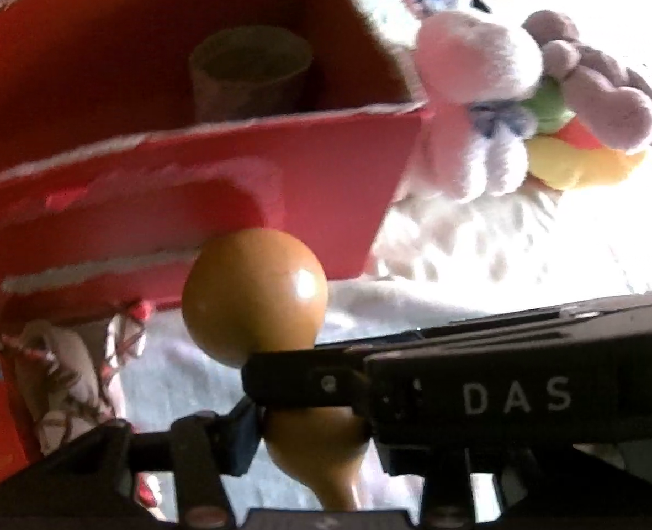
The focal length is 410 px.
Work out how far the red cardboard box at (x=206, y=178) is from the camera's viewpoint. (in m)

0.136

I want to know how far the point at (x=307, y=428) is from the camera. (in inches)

4.4

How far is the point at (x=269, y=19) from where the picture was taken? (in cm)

26.5

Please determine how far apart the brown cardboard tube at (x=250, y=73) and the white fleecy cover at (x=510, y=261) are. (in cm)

24.3

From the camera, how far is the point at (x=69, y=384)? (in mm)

144

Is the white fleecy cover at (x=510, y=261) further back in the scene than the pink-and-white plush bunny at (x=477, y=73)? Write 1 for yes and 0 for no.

1

